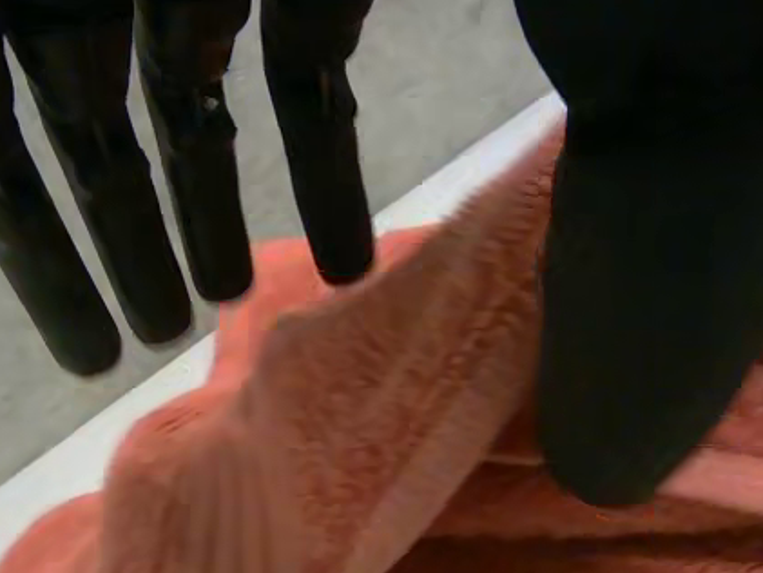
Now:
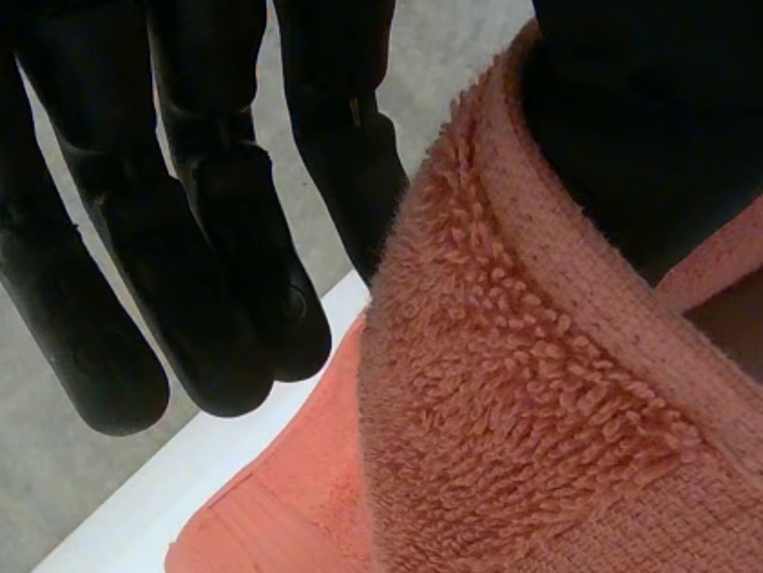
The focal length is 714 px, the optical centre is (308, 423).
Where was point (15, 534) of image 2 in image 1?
out of view
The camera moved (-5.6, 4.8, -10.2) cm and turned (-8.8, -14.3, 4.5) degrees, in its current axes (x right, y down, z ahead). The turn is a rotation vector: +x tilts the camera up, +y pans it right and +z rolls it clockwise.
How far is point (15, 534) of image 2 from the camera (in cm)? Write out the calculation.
Match in image 1: out of view, so can't triangulate
Depth by eye ≈ 64.2 cm
